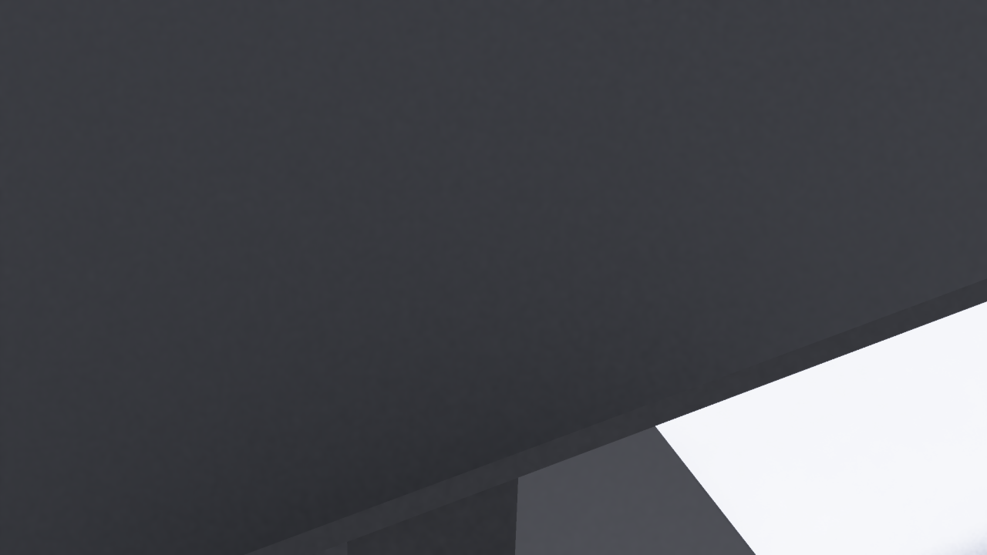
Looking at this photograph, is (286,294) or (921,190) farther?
(921,190)

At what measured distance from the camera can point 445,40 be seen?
679 mm

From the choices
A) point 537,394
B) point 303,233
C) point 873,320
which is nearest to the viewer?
point 303,233

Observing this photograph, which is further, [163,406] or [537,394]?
[537,394]

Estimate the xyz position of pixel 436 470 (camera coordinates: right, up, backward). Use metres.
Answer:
(-0.016, -0.053, -0.781)

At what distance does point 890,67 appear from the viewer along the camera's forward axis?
76.6 cm

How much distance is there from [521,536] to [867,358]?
0.151 metres

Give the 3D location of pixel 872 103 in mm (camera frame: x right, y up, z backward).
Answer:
(104, 48, -772)

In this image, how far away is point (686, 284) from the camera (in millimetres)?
783

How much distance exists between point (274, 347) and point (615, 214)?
0.327 ft

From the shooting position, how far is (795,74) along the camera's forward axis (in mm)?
749

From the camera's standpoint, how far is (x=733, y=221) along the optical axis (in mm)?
775

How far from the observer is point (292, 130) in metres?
0.673

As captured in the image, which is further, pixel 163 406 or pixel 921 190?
pixel 921 190

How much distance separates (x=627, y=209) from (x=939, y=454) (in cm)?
22.7

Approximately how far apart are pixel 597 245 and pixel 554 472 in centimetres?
17.1

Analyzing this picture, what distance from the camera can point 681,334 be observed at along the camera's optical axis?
0.796 m

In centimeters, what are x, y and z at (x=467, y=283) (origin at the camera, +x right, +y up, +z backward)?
(-0.7, -0.2, -73.8)

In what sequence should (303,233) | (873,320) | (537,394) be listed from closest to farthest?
(303,233) → (537,394) → (873,320)

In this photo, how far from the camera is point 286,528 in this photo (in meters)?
0.766

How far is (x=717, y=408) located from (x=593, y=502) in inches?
2.71

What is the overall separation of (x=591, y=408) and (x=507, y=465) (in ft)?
0.094

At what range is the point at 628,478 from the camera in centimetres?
90.8
